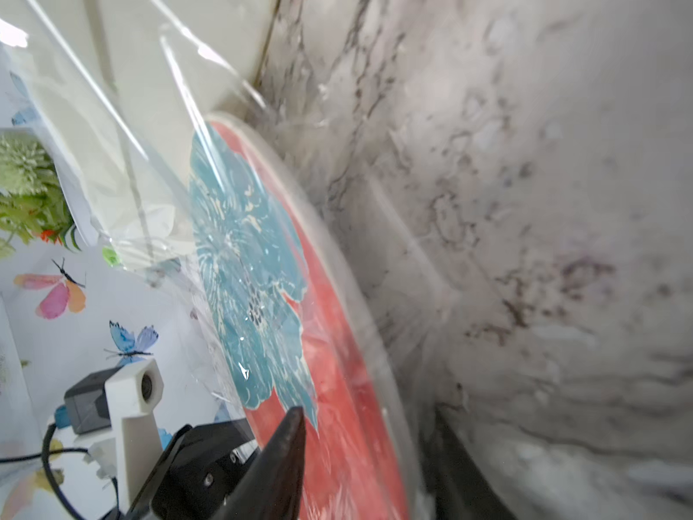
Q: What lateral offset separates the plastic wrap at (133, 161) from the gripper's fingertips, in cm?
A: left 12.3
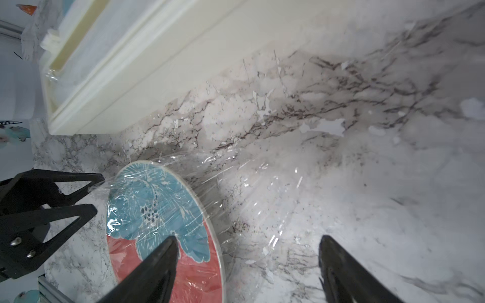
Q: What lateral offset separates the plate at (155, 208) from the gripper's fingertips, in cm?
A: left 11.5
